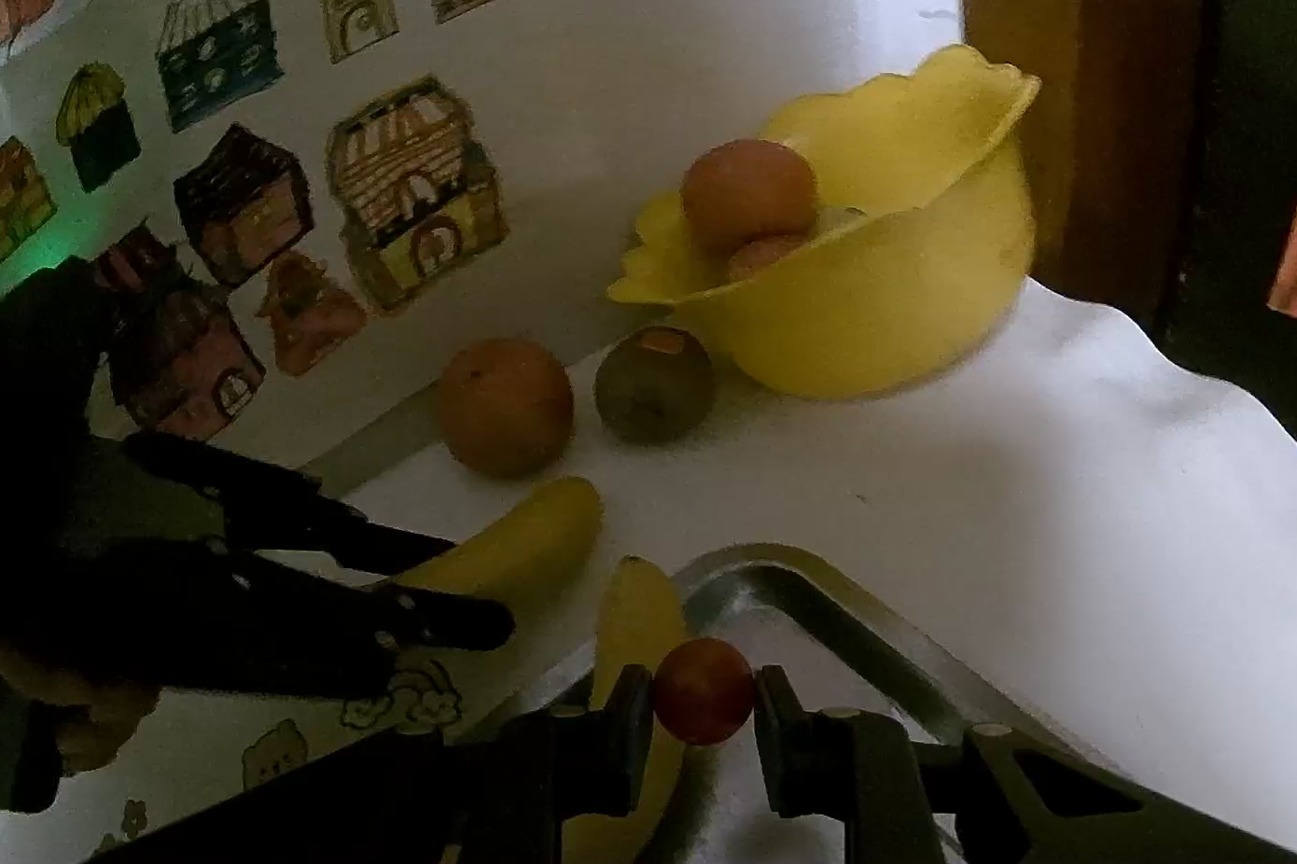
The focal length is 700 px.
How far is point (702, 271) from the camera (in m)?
0.353
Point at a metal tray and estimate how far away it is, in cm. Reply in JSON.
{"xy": [789, 593], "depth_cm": 25.7}
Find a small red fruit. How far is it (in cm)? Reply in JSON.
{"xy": [703, 691], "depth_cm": 13.7}
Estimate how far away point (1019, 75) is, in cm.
23.6
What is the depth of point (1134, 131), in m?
0.355
